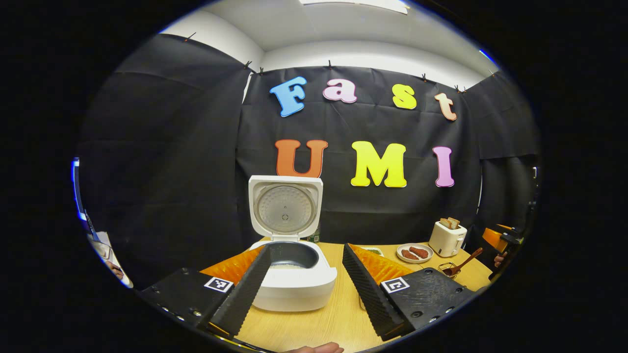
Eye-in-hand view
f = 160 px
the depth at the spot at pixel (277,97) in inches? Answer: 37.3 in
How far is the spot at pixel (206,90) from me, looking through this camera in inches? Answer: 24.1 in
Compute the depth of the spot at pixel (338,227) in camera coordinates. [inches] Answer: 34.3 in
